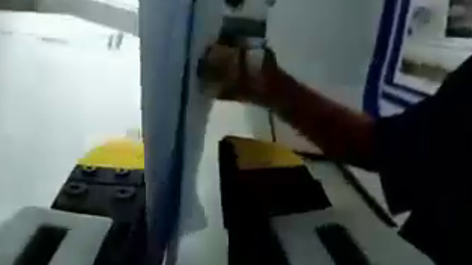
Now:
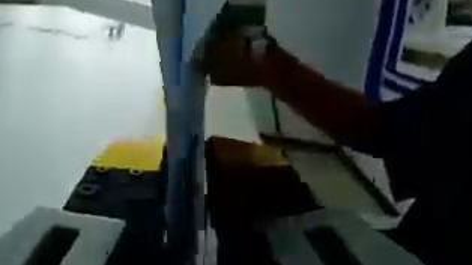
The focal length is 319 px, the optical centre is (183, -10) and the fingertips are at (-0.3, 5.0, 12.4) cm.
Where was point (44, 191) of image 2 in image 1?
[40, 199]
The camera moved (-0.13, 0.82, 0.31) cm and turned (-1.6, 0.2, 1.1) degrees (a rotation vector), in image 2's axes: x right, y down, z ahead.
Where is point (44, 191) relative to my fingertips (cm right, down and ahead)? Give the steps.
Match in image 1: (40, 199)
Lens distortion: too large to triangulate
Depth ≈ 26.8 cm
Right of the camera ≈ -15.0 cm
Down from the camera ≈ 21.7 cm
Offset = (right, down, depth) − fingertips = (-15.0, 21.7, 26.8) − (-0.3, 5.0, 12.4) = (-14.7, 16.7, 14.4) cm
Between the fingers? no
